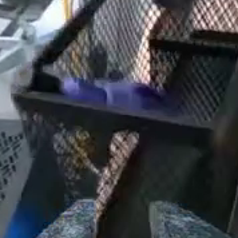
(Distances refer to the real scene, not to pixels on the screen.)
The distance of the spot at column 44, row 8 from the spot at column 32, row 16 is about 1.7 inches.
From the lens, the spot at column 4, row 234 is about 21.4 inches away.
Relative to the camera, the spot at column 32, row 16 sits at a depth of 51.8 inches.
